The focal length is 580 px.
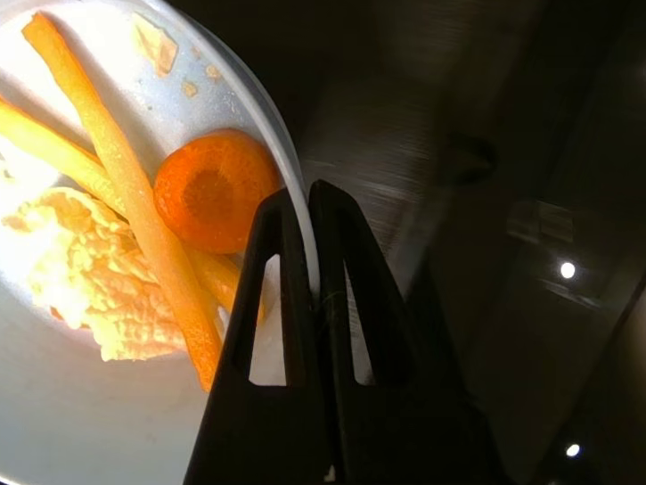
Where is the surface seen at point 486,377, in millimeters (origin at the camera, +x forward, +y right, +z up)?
(229, 61, -52)

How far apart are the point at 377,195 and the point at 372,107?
3.0cm

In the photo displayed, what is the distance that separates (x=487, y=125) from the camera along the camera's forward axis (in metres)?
0.195

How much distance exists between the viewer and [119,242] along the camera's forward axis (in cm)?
16.0

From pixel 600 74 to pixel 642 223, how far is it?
5.4 centimetres

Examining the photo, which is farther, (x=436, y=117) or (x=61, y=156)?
(x=436, y=117)

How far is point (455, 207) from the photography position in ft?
0.673

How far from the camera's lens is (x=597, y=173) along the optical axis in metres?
0.202

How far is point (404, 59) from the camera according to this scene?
7.38 inches

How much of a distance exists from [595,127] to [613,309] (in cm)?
6.8

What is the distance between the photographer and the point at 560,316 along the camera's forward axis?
0.220 metres

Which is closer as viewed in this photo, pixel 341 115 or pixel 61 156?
pixel 61 156

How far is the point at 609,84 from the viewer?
0.629 ft

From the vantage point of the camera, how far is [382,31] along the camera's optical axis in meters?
0.185

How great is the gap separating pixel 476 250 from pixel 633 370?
0.256 feet

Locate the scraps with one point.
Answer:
(134, 242)

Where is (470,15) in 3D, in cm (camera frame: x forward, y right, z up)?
(18.3, 4.5, 7.1)

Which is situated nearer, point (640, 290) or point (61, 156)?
point (61, 156)
